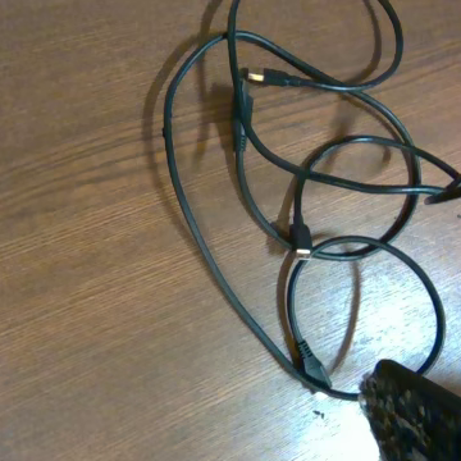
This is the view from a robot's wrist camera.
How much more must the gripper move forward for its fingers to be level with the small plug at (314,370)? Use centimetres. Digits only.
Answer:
16.2
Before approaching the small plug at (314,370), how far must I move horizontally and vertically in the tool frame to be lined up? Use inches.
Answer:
4.0 right, then 6.2 down
